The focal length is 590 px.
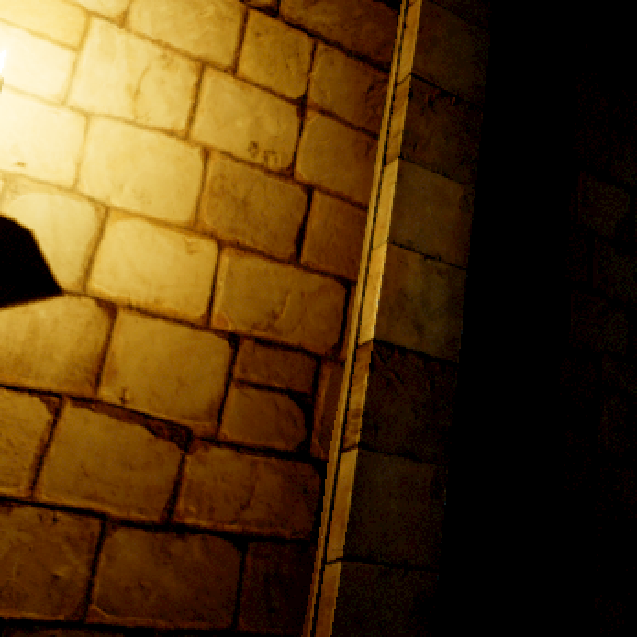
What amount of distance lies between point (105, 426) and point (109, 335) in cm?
27

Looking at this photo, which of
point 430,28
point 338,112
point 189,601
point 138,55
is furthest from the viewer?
point 430,28

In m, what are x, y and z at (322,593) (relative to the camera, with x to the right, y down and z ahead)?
(0.01, 0.86, 1.79)

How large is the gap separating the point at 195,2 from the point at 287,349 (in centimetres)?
125

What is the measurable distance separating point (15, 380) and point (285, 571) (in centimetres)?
98

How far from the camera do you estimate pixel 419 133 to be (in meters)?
2.27

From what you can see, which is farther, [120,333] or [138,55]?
[138,55]

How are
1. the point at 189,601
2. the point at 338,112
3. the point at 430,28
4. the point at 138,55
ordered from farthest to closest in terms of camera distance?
the point at 430,28 → the point at 338,112 → the point at 138,55 → the point at 189,601

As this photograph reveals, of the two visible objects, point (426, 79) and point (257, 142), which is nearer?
point (257, 142)

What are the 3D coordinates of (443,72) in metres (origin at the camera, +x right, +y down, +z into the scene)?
(0.49, -0.97, 2.39)

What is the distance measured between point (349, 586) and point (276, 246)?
44.4 inches

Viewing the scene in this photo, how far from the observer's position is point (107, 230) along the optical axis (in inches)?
70.5

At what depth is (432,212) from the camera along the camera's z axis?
222cm

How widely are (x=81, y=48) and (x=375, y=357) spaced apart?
1365 mm

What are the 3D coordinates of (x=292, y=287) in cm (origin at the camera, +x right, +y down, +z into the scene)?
(-9, -10, 202)

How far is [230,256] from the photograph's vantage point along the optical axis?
1941mm

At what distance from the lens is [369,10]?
244cm

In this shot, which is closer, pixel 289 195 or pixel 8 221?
pixel 8 221

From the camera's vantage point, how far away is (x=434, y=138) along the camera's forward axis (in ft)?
7.54

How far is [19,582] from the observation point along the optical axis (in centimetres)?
150

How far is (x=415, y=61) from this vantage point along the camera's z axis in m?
2.34

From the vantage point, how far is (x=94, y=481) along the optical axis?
1623mm

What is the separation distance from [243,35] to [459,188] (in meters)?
0.97
